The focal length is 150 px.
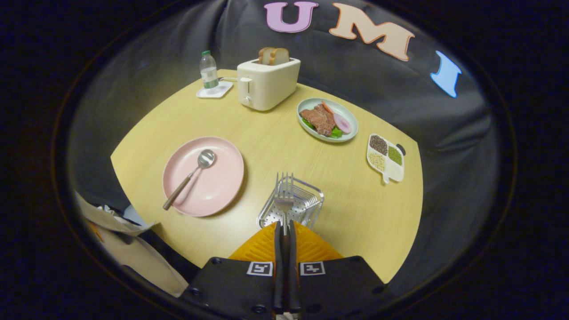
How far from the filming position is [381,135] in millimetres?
450

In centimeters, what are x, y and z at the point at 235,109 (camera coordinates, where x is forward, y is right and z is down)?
(42.5, -17.3, -21.2)

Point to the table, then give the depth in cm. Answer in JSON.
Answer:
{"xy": [267, 146], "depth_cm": 36.9}

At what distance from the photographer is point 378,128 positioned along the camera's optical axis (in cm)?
47.0

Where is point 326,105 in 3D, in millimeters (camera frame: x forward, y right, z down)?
(424, 124, -224)

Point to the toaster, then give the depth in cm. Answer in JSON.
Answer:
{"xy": [267, 84], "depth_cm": 32.4}

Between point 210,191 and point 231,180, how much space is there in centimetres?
5.8

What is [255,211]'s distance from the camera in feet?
0.938

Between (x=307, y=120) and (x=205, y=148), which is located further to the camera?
(x=307, y=120)

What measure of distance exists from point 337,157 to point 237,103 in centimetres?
38.3

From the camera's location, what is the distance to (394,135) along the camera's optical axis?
46.7 centimetres

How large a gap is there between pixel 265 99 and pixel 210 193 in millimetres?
318

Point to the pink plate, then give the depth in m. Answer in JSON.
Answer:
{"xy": [218, 186], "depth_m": 0.293}

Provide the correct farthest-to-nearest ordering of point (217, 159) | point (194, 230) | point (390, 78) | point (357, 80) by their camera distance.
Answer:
point (357, 80) > point (390, 78) > point (217, 159) > point (194, 230)

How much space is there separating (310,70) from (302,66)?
0.046 metres

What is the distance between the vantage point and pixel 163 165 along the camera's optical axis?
30.0cm

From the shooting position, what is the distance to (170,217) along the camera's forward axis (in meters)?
0.239

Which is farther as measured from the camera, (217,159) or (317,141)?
(317,141)

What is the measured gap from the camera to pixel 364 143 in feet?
1.353

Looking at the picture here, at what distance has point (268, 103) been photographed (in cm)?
39.4
